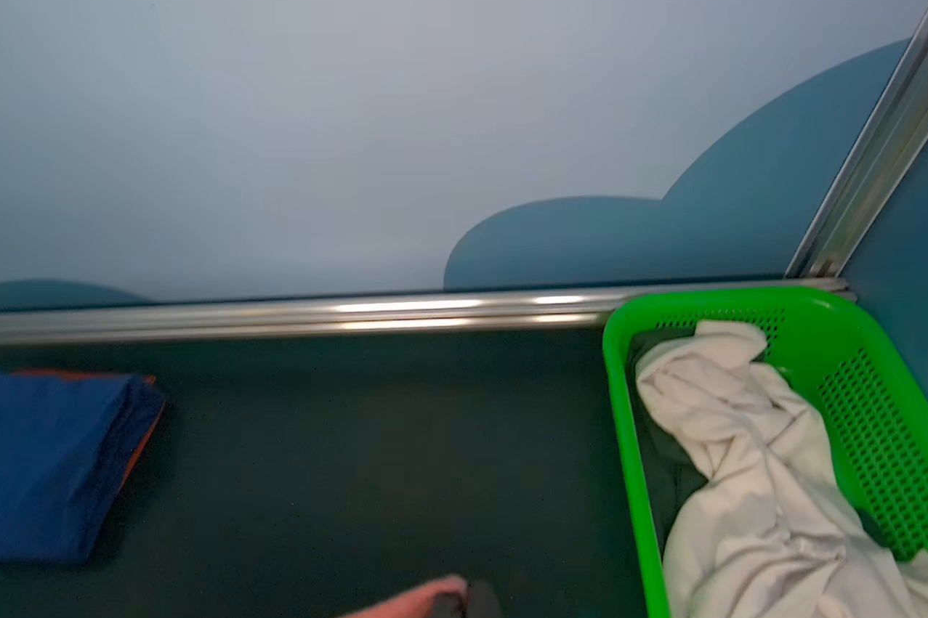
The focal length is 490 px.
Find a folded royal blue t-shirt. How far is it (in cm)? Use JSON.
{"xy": [17, 459], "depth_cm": 58.4}
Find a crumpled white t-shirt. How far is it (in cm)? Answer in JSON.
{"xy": [773, 534], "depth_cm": 41.3}
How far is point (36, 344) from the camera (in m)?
0.675
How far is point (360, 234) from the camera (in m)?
0.553
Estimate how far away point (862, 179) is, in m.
0.450
